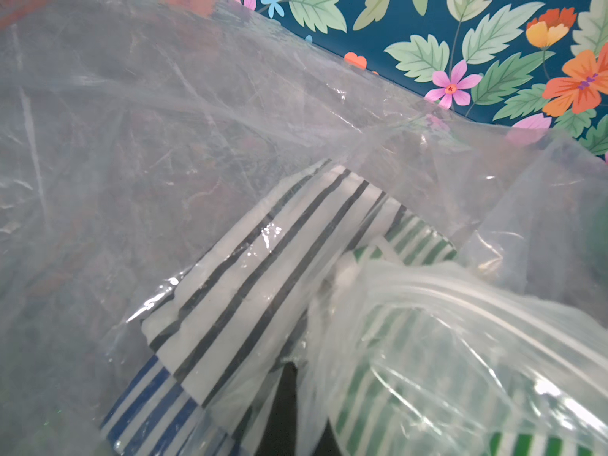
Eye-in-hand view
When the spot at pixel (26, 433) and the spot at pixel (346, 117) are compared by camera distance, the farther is the spot at pixel (346, 117).
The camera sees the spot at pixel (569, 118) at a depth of 31.2 centimetres.
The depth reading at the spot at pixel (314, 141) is 25.2 centimetres.
